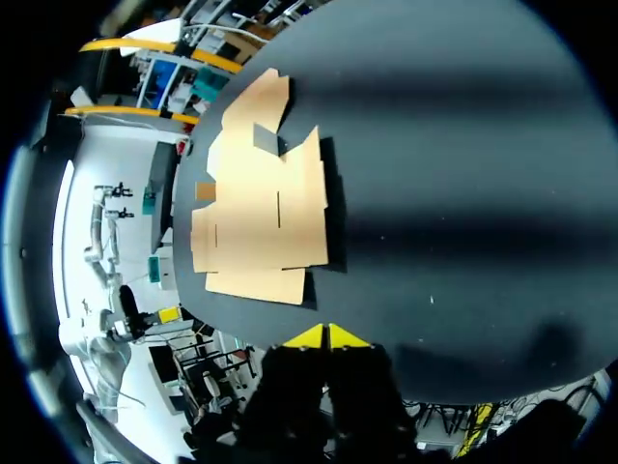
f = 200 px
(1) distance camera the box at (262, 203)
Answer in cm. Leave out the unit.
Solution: 25.4
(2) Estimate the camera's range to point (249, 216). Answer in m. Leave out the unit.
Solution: 0.272
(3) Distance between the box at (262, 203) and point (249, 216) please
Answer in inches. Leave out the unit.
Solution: 1.3
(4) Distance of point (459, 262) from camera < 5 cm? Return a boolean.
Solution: false
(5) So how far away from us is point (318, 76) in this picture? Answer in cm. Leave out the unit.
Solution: 19.8
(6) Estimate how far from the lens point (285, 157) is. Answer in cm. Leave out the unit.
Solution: 22.7
